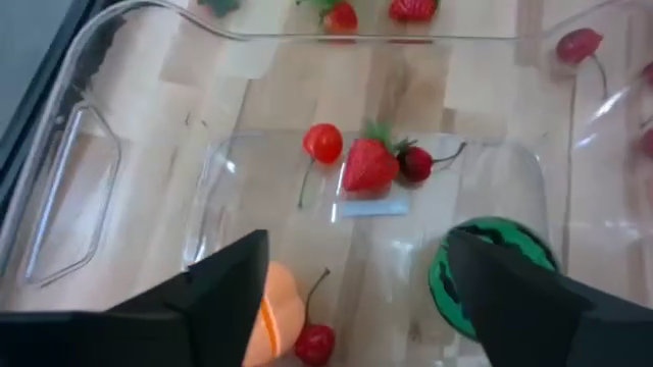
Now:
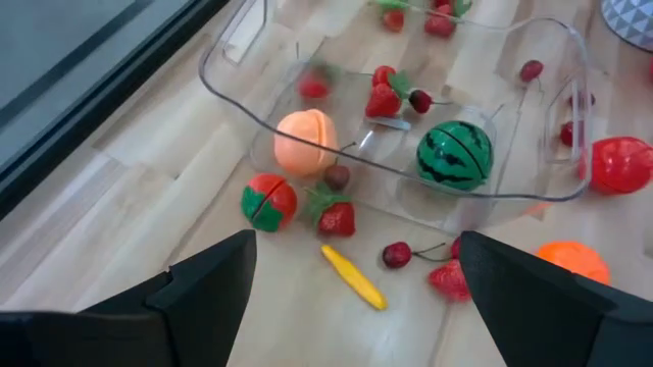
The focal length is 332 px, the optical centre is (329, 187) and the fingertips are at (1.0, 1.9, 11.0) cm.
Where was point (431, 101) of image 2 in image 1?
[431, 160]
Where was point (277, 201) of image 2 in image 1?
out of view
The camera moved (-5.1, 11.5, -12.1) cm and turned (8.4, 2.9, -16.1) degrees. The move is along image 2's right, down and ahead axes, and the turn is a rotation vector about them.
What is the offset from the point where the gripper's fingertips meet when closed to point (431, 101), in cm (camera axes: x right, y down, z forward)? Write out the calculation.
In image 1: (431, 160)
Lens distortion: small
Corrected for the turn = (431, 160) rotated by (-8.4, -2.9, 16.1) degrees = (410, 235)
Disparity in y = 235 - 101 = 134 px
Pixels from centre = 235 - 187 = 48 px
Depth = (focal length * move down - pixels from centre * move ahead) / disparity = (332 * 11.5 - 48 * (-12.1)) / 134 = (3818 - (-580.8)) / 134 = 4398.8 / 134 = 32.8 cm
Right of the camera = (x - centre x) * depth / focal length = (431 - 329) * 32.8 / 332 = 10.1 cm
Down from the camera = (y - centre y) * depth / focal length = (101 - 187) * 32.8 / 332 = -8.5 cm
Offset = (right, down, depth) - fingertips = (10.1, -8.5, 32.8) - (1.0, 1.9, 11.0) = (9.1, -10.4, 21.8) cm
Between the fingers? no
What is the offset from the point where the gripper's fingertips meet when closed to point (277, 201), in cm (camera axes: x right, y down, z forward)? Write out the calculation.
In image 1: out of view, so can't triangulate
Depth ≈ 25.2 cm
Right of the camera = (x - centre x) * depth / focal length = (277 - 329) * 25.2 / 332 = -3.9 cm
Down from the camera = (y - centre y) * depth / focal length = (201 - 187) * 25.2 / 332 = 1.1 cm
Offset = (right, down, depth) - fingertips = (-3.9, 1.1, 25.2) - (1.0, 1.9, 11.0) = (-4.9, -0.8, 14.2) cm
Between the fingers? no
